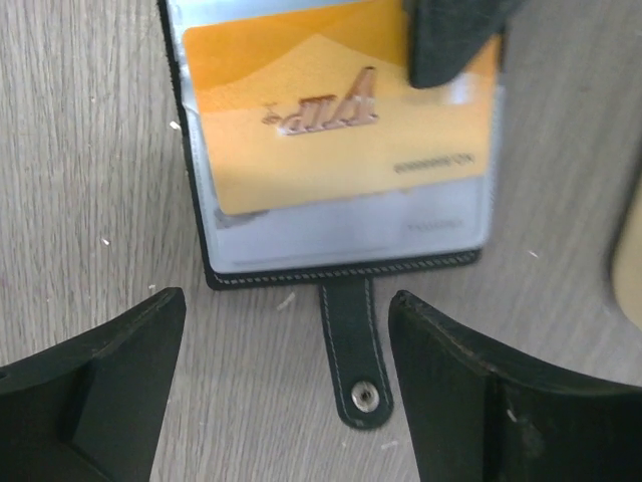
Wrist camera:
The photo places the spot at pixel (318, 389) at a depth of 189 mm.
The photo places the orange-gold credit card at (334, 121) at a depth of 128 mm.
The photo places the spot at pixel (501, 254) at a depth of 173 mm.
